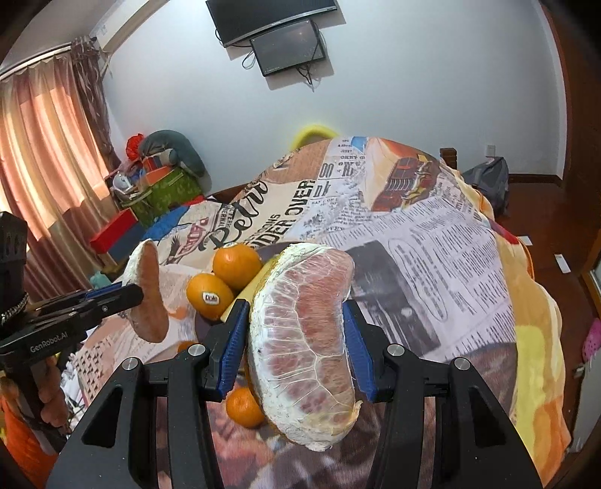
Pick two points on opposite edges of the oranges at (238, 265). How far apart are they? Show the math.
True size ≈ 5.8 cm
Edge pixels: (220, 248), (252, 279)
Apparent size = √((252 - 220)² + (279 - 248)²) = 45 px
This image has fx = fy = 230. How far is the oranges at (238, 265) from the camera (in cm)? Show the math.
Distance from the camera = focal length × true size / apparent size = 230 × 5.8 / 45 = 29.6 cm
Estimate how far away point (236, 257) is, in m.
0.29
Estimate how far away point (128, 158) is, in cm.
160.0
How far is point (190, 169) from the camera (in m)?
1.58
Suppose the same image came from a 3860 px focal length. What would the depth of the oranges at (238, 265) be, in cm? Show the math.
Distance from the camera = focal length × true size / apparent size = 3860 × 5.8 / 45 = 497.5 cm
